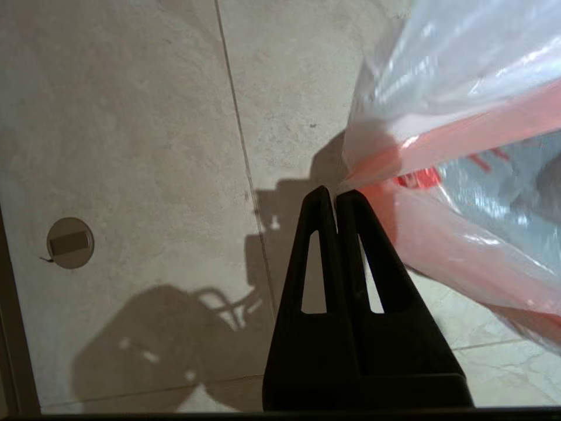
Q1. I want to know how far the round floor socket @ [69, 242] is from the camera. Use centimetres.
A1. About 44.4 centimetres.

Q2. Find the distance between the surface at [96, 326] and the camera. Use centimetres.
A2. Approximately 44.5 centimetres.

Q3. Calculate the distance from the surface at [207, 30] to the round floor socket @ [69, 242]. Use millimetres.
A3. Roughly 282 millimetres.

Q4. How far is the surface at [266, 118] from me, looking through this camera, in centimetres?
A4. It's about 40.3 centimetres away.

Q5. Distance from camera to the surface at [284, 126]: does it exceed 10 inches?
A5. yes

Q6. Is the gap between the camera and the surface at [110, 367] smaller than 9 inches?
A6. no

